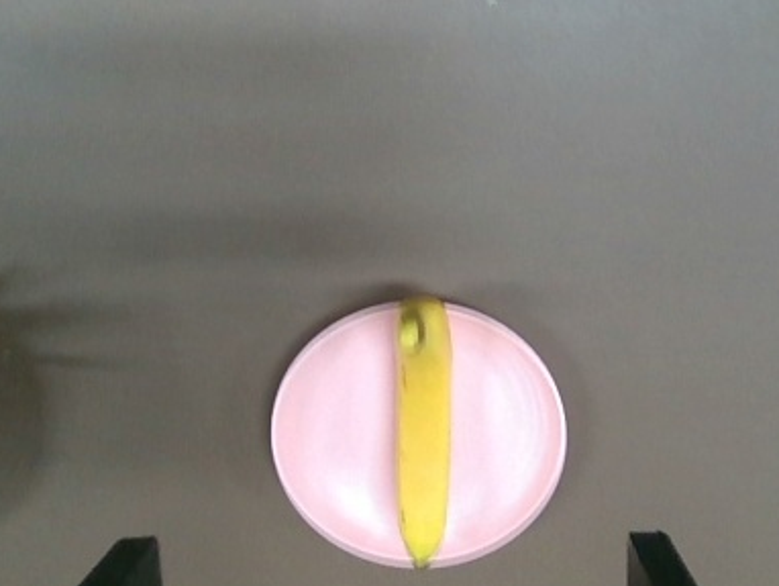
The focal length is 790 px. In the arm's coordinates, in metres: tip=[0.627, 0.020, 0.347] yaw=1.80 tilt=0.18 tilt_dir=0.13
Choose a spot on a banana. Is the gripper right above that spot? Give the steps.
Banana: pixel (423, 431)
Spot straight below the gripper: (433, 192)
Offset right in the image: about -0.008 m
Offset up in the image: about -0.146 m
Image right, in the arm's axes = (cos(yaw), sin(yaw)) = (cos(1.80), sin(1.80)) = (-0.227, 0.974)
Image up, in the arm's axes = (-sin(yaw), cos(yaw)) = (-0.974, -0.227)
Move = offset right * image right + offset up * image up = -0.008 * (-0.227, 0.974) + (-0.146) * (-0.974, -0.227) = (0.144, 0.025) m
Goal = tip + move = (0.627, 0.020) + (0.144, 0.025) = (0.771, 0.045) m
Distance to move = sqrt(0.144^2 + 0.025^2) = 0.146 m
Lined up (within 0.02 m)? 0.146 >= 0.02, so no
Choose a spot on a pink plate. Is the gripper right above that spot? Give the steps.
Pink plate: pixel (323, 431)
Spot straight below the gripper: (433, 192)
Offset right in the image: about -0.078 m
Offset up in the image: about -0.163 m
Image right, in the arm's axes = (cos(yaw), sin(yaw)) = (cos(1.80), sin(1.80)) = (-0.227, 0.974)
Image up, in the arm's axes = (-sin(yaw), cos(yaw)) = (-0.974, -0.227)
Move = offset right * image right + offset up * image up = -0.078 * (-0.227, 0.974) + (-0.163) * (-0.974, -0.227) = (0.176, -0.039) m
Goal = tip + move = (0.627, 0.020) + (0.176, -0.039) = (0.803, -0.019) m
Distance to move = sqrt(0.176^2 + (-0.039)^2) = 0.180 m
Lined up (within 0.02 m)? 0.180 >= 0.02, so no
